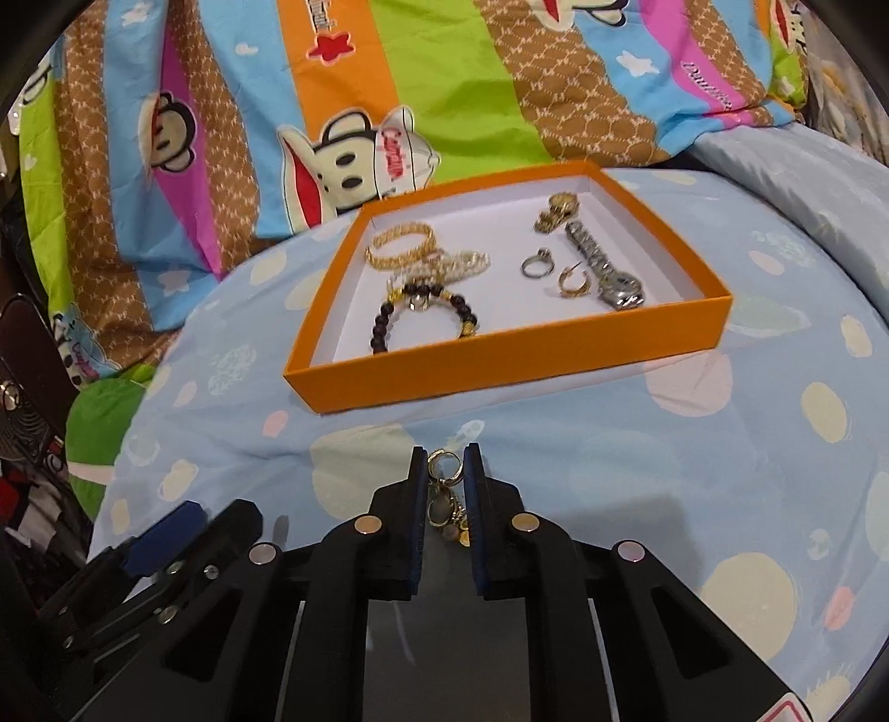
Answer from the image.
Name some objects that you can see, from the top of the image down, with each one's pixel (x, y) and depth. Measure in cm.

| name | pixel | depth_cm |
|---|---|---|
| gold bracelet | [429, 245] | 24.9 |
| silver ring | [544, 255] | 20.2 |
| dark beaded bracelet | [469, 320] | 17.6 |
| orange box | [528, 332] | 12.7 |

